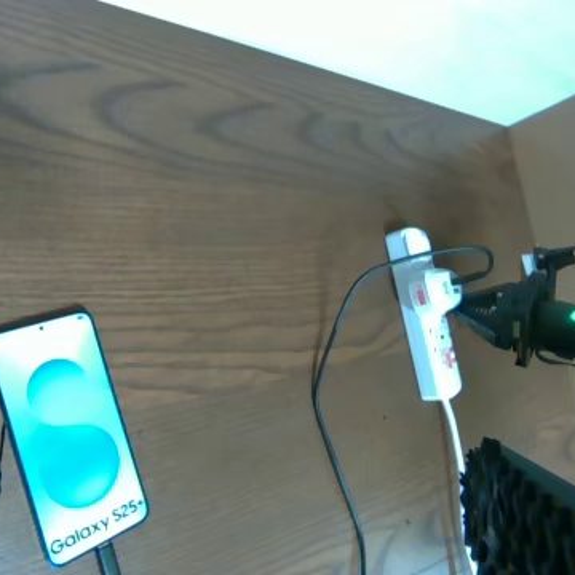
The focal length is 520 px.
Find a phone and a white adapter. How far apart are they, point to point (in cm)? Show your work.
Phone: pixel (43, 350), depth ≈ 35.2 cm
White adapter: pixel (424, 281), depth ≈ 57.8 cm
Offset across the image ≈ 34.4 cm
Depth offset = 57.8 - 35.2 = 22.6 cm
Total distance = sqrt(offset across the image^2 + depth offset^2) = sqrt(34.4^2 + 22.6^2) = 41.2 cm
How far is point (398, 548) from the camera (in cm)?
53.4
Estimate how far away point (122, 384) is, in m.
0.390
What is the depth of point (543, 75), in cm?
76.2
